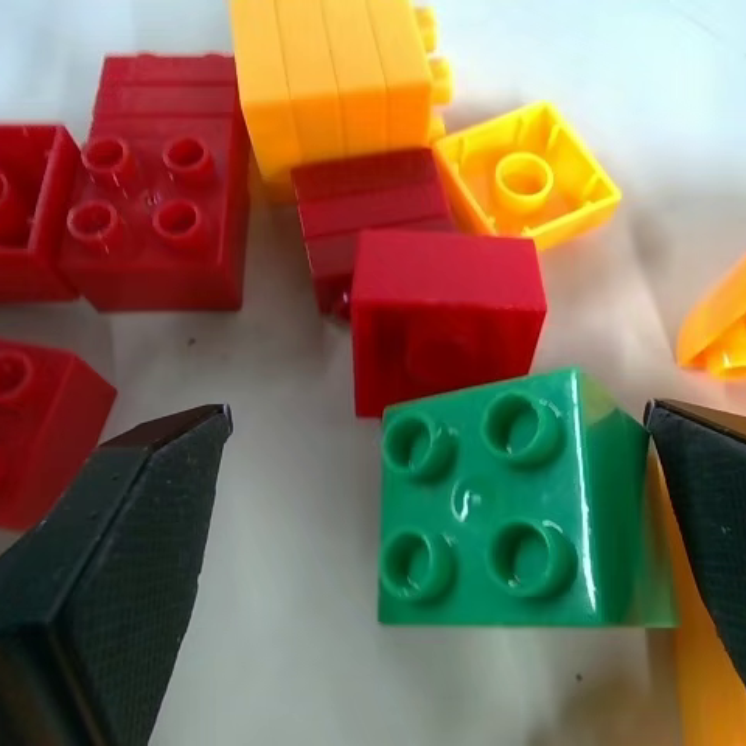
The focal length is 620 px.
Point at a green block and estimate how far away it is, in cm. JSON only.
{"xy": [508, 499], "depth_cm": 8.3}
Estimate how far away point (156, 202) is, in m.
0.115
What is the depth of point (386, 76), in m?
0.118
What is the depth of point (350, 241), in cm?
11.9
